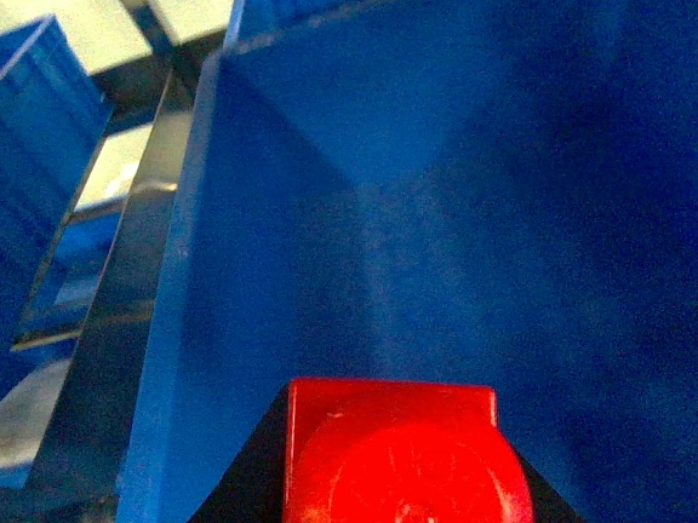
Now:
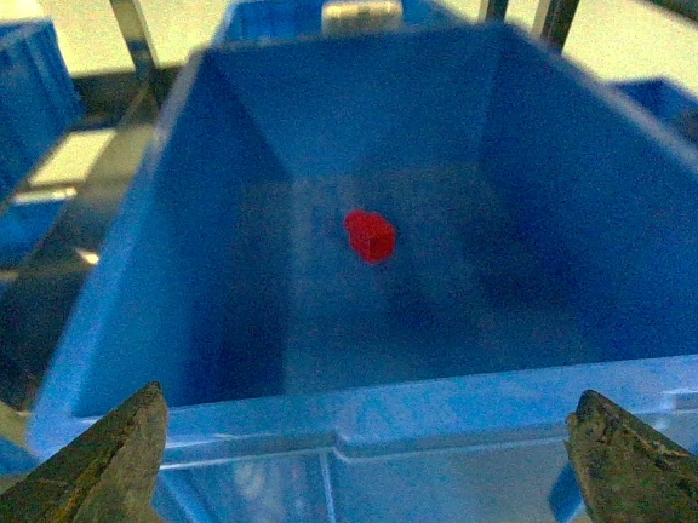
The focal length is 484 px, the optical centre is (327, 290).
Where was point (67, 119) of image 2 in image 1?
[96, 129]
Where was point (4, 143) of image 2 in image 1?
[33, 185]
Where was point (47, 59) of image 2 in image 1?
[59, 66]
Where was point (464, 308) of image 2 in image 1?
[616, 376]
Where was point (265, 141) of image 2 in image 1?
[316, 147]
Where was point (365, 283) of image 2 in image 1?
[470, 342]
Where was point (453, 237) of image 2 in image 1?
[584, 255]
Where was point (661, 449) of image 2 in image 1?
on the gripper
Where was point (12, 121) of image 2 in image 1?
[37, 155]
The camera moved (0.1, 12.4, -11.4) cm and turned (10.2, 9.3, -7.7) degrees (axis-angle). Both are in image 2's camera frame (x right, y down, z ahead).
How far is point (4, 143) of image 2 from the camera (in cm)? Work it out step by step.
Match in image 1: (33, 185)
Lens distortion: small
With the camera's turn undone = (33, 185) rotated by (-10.2, -9.3, 7.7) degrees = (-62, 219)
Disparity in y = 219 - 143 = 76 px
Pixels from centre = 219 - 290 = -71 px
Depth = (focal length * move down - pixels from centre * move ahead) / disparity = (484 * 12.4 - (-71) * (-11.4)) / 76 = (6001.6 - 809.4) / 76 = 5192.2 / 76 = 68.3 cm
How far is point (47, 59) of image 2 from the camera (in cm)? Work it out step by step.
Match in image 1: (59, 66)
Lens distortion: small
With the camera's turn undone = (59, 66) rotated by (-10.2, -9.3, 7.7) degrees = (0, 107)
Disparity in y = 107 - 59 = 48 px
Pixels from centre = 107 - 290 = -183 px
Depth = (focal length * move down - pixels from centre * move ahead) / disparity = (484 * 12.4 - (-183) * (-11.4)) / 48 = (6001.6 - 2086.2) / 48 = 3915.4 / 48 = 81.6 cm
